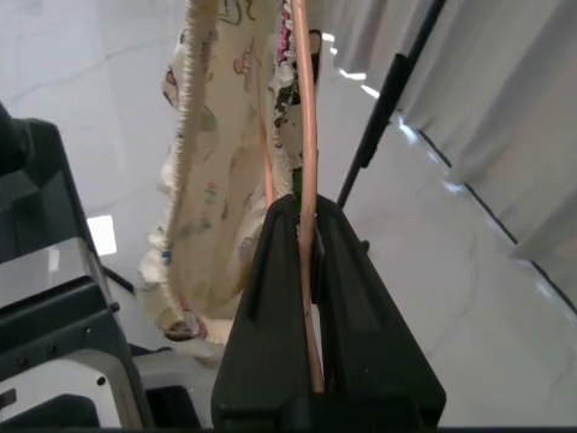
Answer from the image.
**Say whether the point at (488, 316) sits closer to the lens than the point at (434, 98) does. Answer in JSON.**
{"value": true}

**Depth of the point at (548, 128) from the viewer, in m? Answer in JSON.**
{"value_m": 1.28}

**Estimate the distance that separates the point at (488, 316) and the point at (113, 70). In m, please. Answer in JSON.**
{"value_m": 1.81}

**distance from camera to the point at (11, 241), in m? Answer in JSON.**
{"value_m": 0.38}

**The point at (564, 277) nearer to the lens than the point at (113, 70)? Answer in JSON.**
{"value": true}

